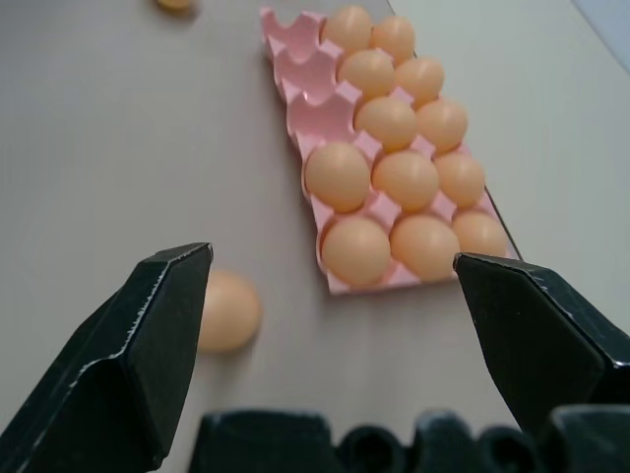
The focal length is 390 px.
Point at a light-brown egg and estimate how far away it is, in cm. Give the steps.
Location: (355, 246)
Edges: (329, 232), (386, 270)
Apparent span = √((386 − 329)² + (270 − 232)²) = 69 px
Physical span ≈ 3.7 cm
Depth = focal length × physical span / apparent span = 390 × 3.7 / 69 = 20.9 cm
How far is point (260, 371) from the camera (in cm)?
19.0
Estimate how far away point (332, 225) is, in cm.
22.5
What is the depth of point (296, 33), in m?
0.31
